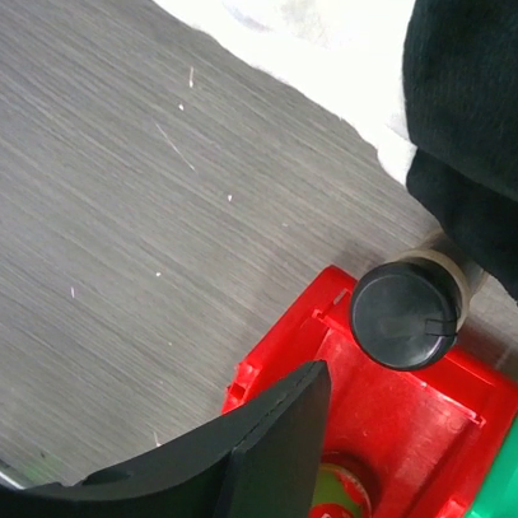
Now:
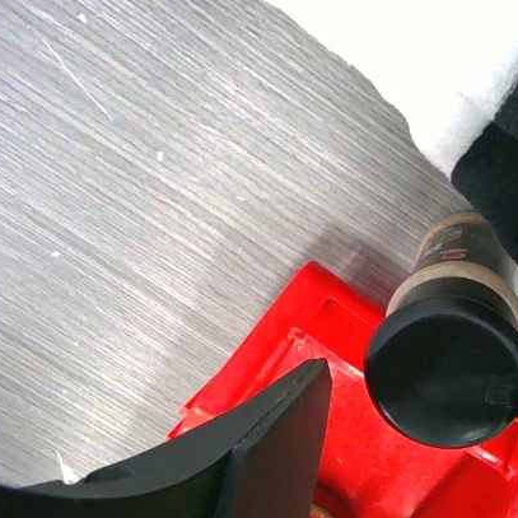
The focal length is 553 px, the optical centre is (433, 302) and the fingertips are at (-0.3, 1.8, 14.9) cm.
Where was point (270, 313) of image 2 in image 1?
[299, 300]
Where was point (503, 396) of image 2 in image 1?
[437, 328]
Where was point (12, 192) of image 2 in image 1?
[131, 231]
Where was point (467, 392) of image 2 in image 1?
[413, 327]
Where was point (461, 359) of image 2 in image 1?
[407, 303]
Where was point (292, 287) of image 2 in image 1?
[314, 283]
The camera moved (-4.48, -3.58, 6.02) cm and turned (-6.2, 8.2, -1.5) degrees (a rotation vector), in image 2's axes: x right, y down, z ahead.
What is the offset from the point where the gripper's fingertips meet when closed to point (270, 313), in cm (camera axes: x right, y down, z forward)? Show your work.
Match in image 1: (299, 300)
Lens distortion: small
Without the rotation = (299, 300) rotated by (6.2, -8.2, 1.5) degrees = (211, 234)
Shift in y = 234 − 313 = -79 px
Pixels from centre = 234 − 302 = -68 px
Depth = (focal length × move down − pixels from centre × move ahead) ÷ shift = (553 × (-3.58) − (-68) × 6.02) ÷ (-79) = (-1979.74 − (-409.36)) ÷ (-79) = -1570.38 ÷ (-79) = 19.9 cm
Right of the camera = (x − centre x) × depth ÷ focal length = (270 − 433) × 19.9 ÷ 553 = -5.9 cm
Down from the camera = (y − centre y) × depth ÷ focal length = (313 − 302) × 19.9 ÷ 553 = 0.4 cm
From the fingertips = (right, down, depth) − fingertips = (-5.9, 0.4, 19.9) − (-0.3, 1.8, 14.9) = (-5.6, -1.4, 5.0) cm
Between the fingers? no
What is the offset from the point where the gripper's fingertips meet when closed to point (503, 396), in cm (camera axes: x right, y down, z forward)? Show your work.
Match in image 1: (437, 328)
Lens distortion: small
Without the rotation = (437, 328) rotated by (6.2, -8.2, 1.5) degrees = (357, 267)
Shift in x = 357 − 503 = -146 px
Pixels from centre = 357 − 433 = -76 px
Depth = (focal length × move right − pixels from centre × move ahead) ÷ shift = (553 × (-4.48) − (-76) × 6.02) ÷ (-146) = (-2477.44 − (-457.52)) ÷ (-146) = -2019.92 ÷ (-146) = 13.8 cm
Right of the camera = (x − centre x) × depth ÷ focal length = (503 − 433) × 13.8 ÷ 553 = 1.7 cm
Down from the camera = (y − centre y) × depth ÷ focal length = (396 − 302) × 13.8 ÷ 553 = 2.3 cm
From the fingertips = (right, down, depth) − fingertips = (1.7, 2.3, 13.8) − (-0.3, 1.8, 14.9) = (2.0, 0.5, -1.1) cm
Between the fingers? maybe
